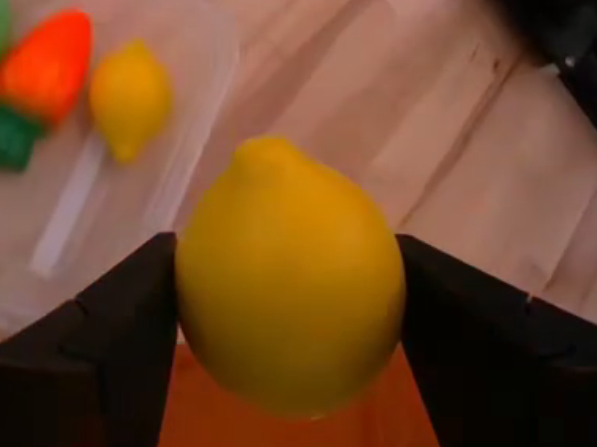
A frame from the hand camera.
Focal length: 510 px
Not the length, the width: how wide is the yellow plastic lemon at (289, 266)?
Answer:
I'd say 4.4 cm.
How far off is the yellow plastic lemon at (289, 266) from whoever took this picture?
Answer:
Maybe 8.8 cm.
